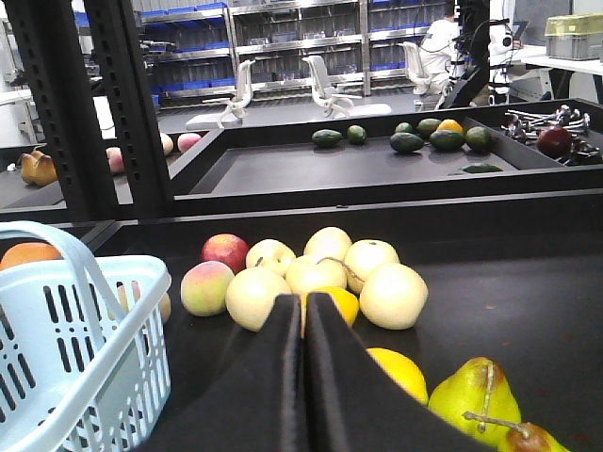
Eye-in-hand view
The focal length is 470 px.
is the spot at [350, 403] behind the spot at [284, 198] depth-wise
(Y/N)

N

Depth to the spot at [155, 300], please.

43.0cm

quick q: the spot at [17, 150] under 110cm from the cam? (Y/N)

N

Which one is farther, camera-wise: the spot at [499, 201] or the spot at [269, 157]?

the spot at [269, 157]

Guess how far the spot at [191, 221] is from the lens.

82.3cm

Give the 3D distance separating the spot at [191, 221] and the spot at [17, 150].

120.6cm

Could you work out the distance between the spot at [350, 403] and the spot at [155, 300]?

39.0cm

